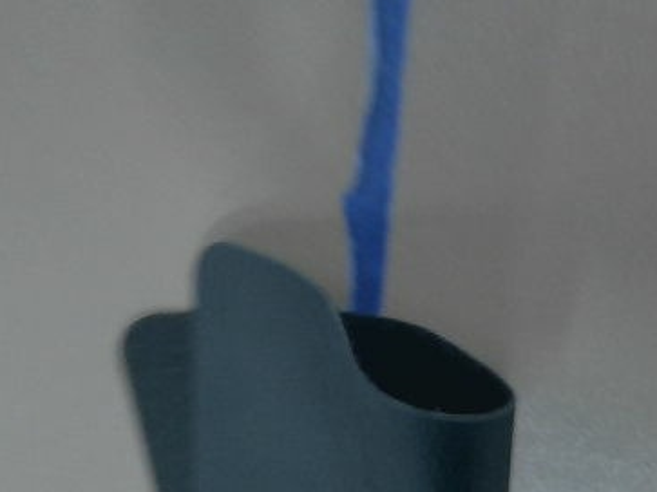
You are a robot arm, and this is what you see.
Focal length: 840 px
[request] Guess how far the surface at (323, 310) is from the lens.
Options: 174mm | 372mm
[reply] 174mm
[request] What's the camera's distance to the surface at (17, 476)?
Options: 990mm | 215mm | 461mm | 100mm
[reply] 215mm
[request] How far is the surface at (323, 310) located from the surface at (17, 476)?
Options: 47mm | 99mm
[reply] 99mm
